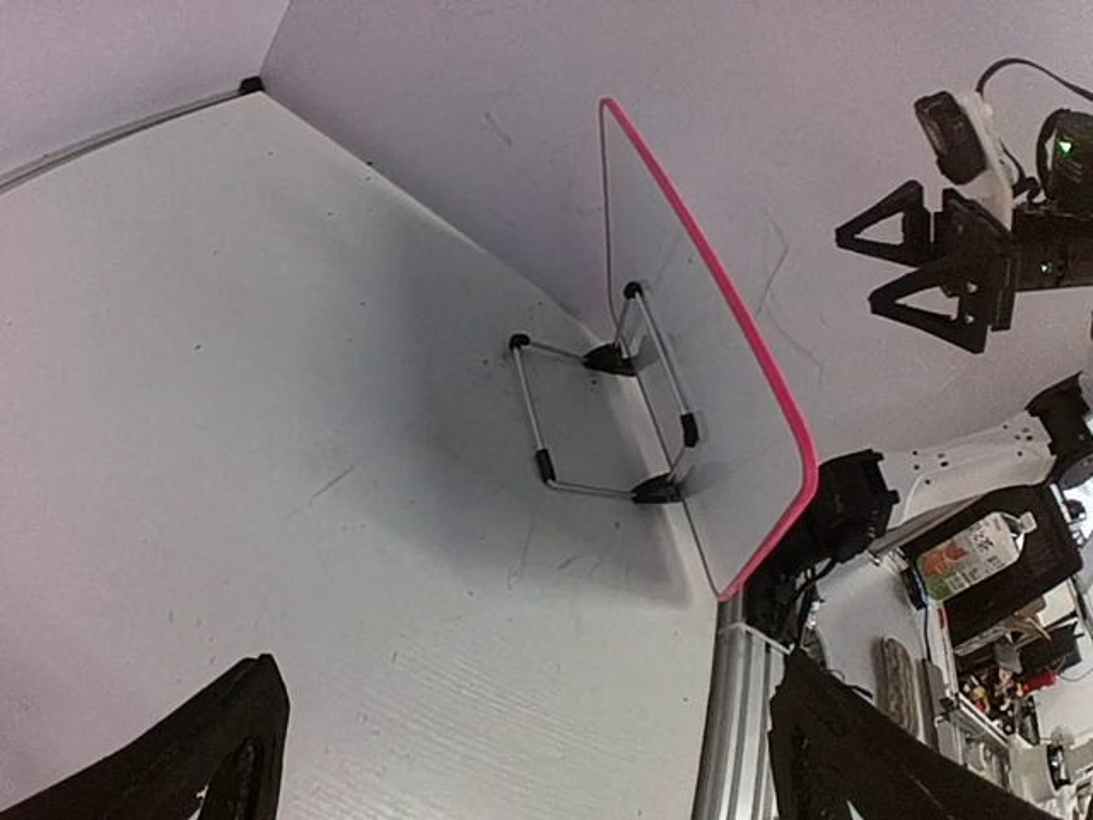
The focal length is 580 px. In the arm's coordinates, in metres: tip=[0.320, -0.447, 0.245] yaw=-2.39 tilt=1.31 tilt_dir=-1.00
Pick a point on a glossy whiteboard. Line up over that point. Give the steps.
Glossy whiteboard: at (748, 474)
Where the gripper would land: (276, 785)
Offset right in the image ≈ 0.188 m
Offset up in the image ≈ 0.171 m
Image right, in the arm's axes = (cos(yaw), sin(yaw)) = (cos(-2.39), sin(-2.39)) = (-0.731, -0.683)
Image up, in the arm's axes = (-sin(yaw), cos(yaw)) = (0.683, -0.731)
Move = offset right * image right + offset up * image up = 0.188 * (-0.731, -0.683) + 0.171 * (0.683, -0.731) = (-0.021, -0.253) m
New position = tip + move = (0.320, -0.447) + (-0.021, -0.253) = (0.299, -0.700) m
Distance to move = sqrt((-0.021)^2 + (-0.253)^2) = 0.254 m
Lined up before moving (within 0.02 m)? 0.254 >= 0.02, so no
